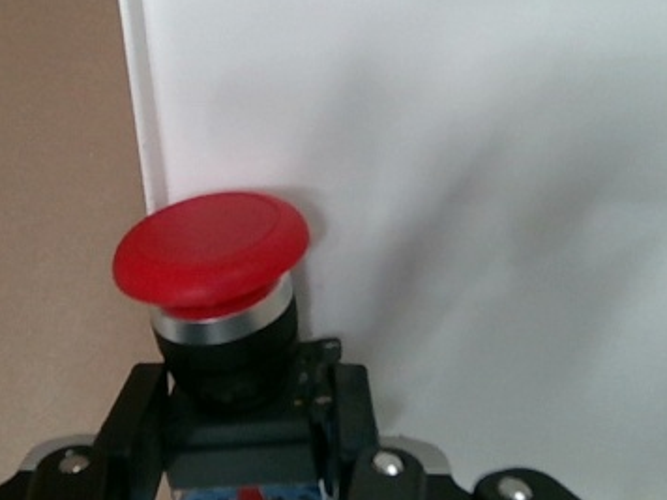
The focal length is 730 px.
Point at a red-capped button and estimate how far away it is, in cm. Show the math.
Location: (207, 255)
Edges: (116, 280), (307, 233)
Apparent size = √((307 − 116)² + (280 − 233)²) = 197 px
Physical size ≈ 3.9 cm
Depth = focal length × physical size / apparent size = 730 × 3.9 / 197 = 14.5 cm
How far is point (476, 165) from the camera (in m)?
0.17
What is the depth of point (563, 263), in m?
0.17
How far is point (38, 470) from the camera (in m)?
0.12
